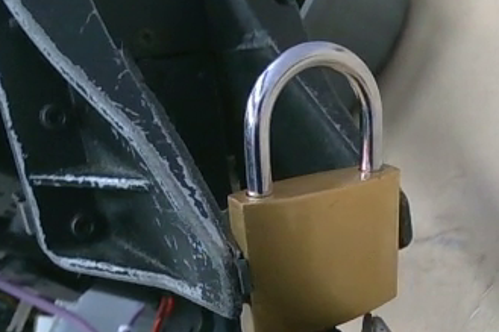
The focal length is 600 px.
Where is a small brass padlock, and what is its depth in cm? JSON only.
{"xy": [317, 235], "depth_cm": 11.8}
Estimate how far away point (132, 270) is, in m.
0.143
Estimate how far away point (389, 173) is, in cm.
12.4
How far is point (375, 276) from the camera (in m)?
0.129
